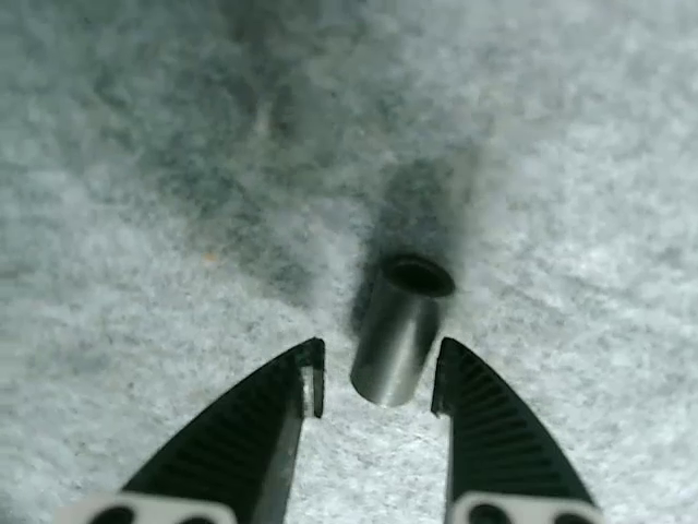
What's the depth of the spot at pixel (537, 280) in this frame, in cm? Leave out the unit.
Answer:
11.7
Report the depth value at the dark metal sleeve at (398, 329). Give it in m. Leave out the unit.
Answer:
0.105
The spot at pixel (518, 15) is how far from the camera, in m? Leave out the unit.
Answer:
0.091
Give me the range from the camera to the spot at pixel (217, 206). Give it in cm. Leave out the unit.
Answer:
11.6
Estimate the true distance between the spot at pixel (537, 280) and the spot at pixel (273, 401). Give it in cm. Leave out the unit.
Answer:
6.6
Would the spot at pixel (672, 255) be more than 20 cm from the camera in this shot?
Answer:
No.
